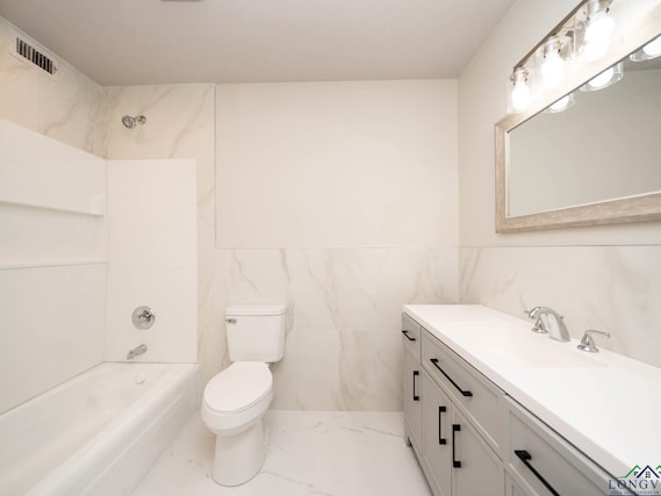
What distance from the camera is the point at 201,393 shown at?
1963 mm

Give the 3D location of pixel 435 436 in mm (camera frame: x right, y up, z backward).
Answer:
(456, -828, -1247)

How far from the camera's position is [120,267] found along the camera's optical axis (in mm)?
1919

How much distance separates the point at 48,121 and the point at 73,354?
4.68ft

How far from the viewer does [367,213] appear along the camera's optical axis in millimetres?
2001

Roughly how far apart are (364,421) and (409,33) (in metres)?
2.41

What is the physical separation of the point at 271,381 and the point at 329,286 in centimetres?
73

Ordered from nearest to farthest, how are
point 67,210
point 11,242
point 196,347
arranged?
point 11,242 < point 67,210 < point 196,347

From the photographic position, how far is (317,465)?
1.53 m

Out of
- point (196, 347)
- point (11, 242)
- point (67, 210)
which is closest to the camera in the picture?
point (11, 242)

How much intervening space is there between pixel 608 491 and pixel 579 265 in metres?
0.82

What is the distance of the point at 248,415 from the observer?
132 centimetres

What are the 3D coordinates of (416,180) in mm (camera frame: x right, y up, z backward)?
(606, 479, -2011)

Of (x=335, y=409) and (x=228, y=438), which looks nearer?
(x=228, y=438)

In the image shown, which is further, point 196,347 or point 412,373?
point 196,347

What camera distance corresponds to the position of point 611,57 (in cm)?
95

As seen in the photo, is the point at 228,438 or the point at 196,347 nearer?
the point at 228,438

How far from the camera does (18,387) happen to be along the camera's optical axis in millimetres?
1320

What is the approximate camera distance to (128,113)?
197cm

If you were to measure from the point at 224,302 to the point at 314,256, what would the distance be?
73 centimetres

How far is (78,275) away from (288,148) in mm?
1611

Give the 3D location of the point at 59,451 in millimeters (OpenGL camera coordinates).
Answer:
(-1412, -1059, -1371)

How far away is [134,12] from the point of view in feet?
4.43
